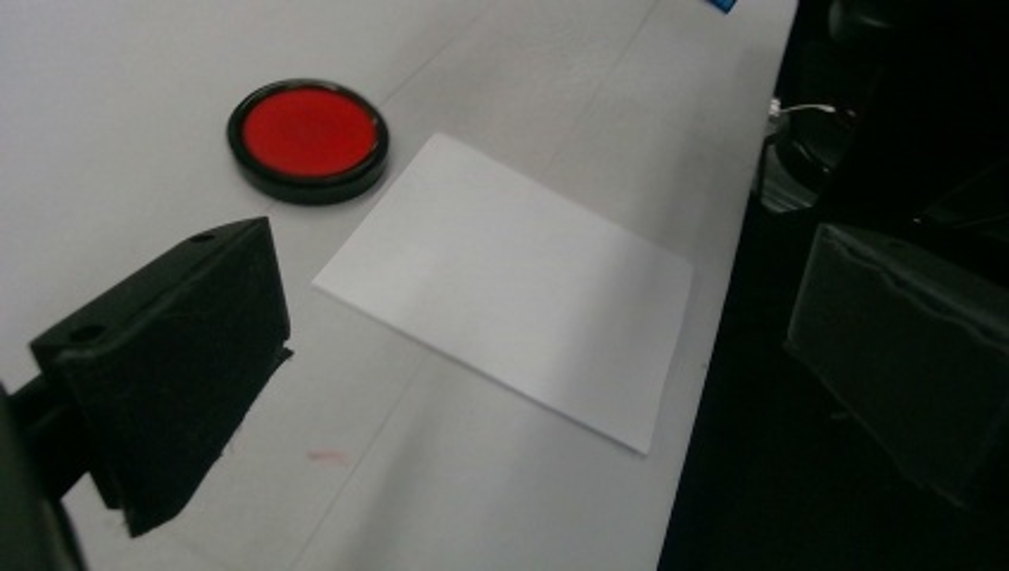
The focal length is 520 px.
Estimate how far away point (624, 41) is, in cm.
35.5
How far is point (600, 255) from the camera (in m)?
0.25
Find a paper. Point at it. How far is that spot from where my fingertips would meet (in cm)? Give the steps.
Where the fingertips would meet: pixel (527, 263), depth ~ 10.8 cm
Paper: pixel (477, 262), depth ~ 22.8 cm
Forward = object depth - fingertip depth = 22.8 - 10.8 = 12.0 cm
Right of the fingertips ~ -1.7 cm
Down from the fingertips ~ -0.5 cm
Straight-line distance = sqrt(forward**2 + right**2 + down**2) = sqrt(12.0**2 + (-1.7)**2 + (-0.5)**2) = 12.1 cm
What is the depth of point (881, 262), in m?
0.07
